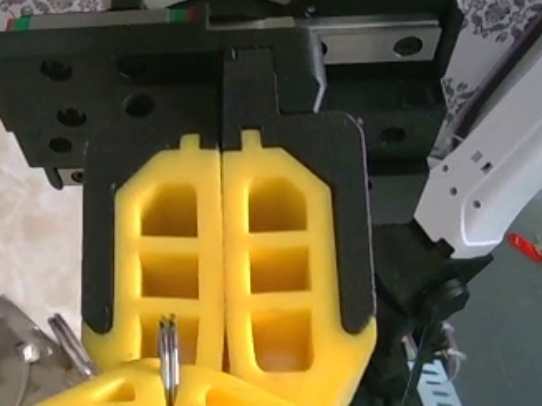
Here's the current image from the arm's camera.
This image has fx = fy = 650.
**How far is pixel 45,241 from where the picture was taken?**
~51.9cm

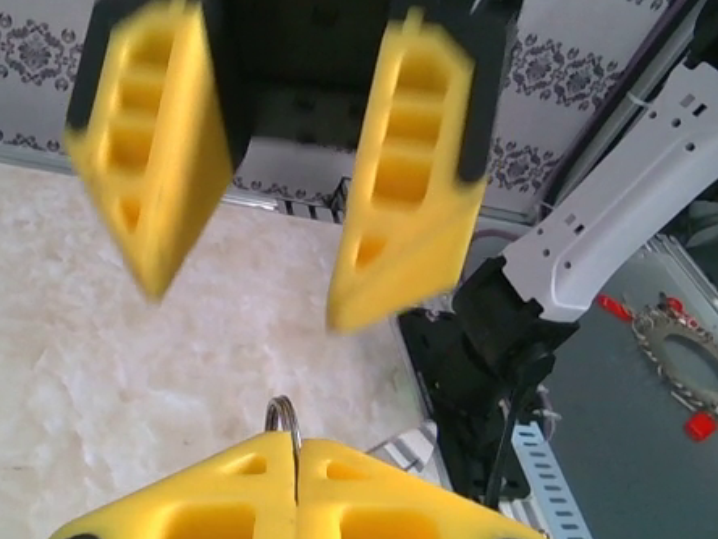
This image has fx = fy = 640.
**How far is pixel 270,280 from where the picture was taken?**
~61.7cm

